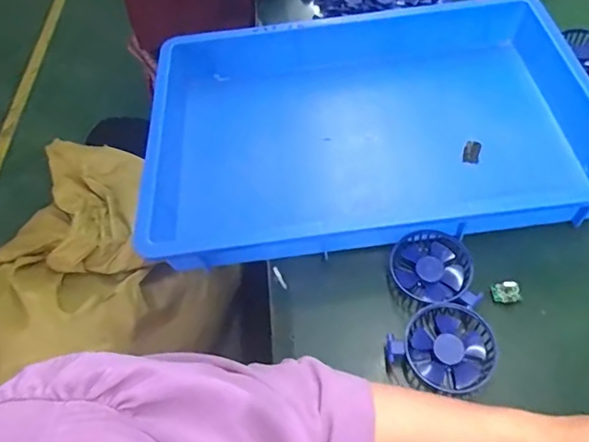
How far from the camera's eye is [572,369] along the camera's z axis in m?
0.49

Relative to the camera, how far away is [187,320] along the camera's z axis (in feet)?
3.37

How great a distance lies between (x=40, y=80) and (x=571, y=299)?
1811 mm

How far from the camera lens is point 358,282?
0.55 meters

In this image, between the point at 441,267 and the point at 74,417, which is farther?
the point at 441,267

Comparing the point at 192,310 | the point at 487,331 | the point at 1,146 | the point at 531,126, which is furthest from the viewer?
the point at 1,146

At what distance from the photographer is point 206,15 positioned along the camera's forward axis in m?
1.14

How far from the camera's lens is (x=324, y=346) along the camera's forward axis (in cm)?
53.2

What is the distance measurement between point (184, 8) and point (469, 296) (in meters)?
0.92

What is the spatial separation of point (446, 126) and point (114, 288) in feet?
2.22

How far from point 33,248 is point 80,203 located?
207 mm

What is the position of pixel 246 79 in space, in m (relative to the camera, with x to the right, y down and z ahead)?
(-0.071, -0.211, 0.701)

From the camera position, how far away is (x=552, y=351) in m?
0.50

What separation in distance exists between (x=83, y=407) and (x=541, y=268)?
491 mm

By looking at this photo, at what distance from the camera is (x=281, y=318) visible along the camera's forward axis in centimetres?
53.3

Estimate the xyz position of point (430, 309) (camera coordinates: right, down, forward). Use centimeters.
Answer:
(14.2, 9.2, 49.3)

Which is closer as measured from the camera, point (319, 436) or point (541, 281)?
point (319, 436)

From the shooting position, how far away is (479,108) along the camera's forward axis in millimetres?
672

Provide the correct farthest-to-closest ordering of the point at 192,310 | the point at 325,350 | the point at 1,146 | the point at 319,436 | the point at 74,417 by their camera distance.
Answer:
the point at 1,146
the point at 192,310
the point at 325,350
the point at 319,436
the point at 74,417

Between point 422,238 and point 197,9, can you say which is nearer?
point 422,238

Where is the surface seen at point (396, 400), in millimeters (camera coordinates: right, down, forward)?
(85, 149, 398)

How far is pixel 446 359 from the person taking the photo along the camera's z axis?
47.6 centimetres

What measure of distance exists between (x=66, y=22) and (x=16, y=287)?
58.77 inches
